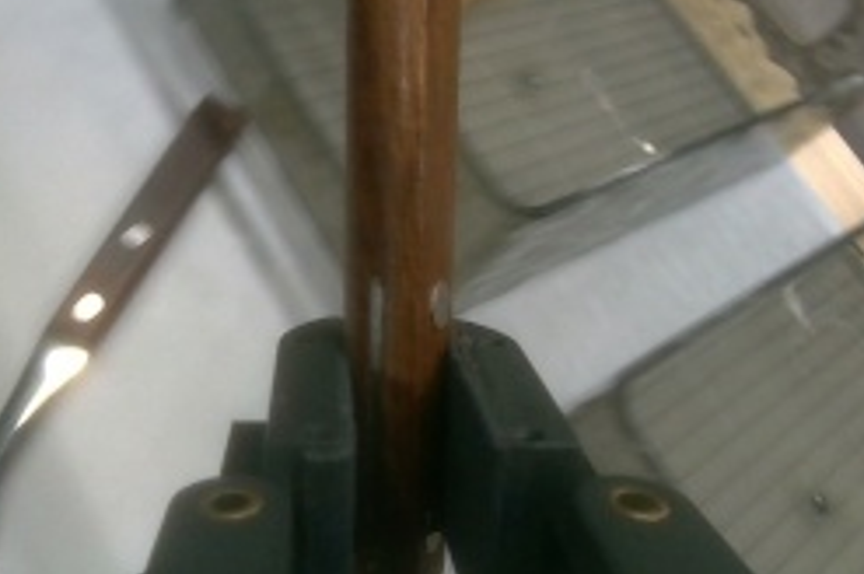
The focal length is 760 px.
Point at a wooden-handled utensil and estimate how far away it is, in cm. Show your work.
Location: (407, 173)
Opposite edges: (348, 328), (449, 328)
Size in the image = 449 - 348 = 101 px
Physical size ~ 1.2 cm
Distance from the camera = focal length * physical size / size in the image = 760 * 1.2 / 101 = 9.0 cm
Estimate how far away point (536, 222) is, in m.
0.179
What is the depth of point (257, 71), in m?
0.239
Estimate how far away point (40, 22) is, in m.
0.245
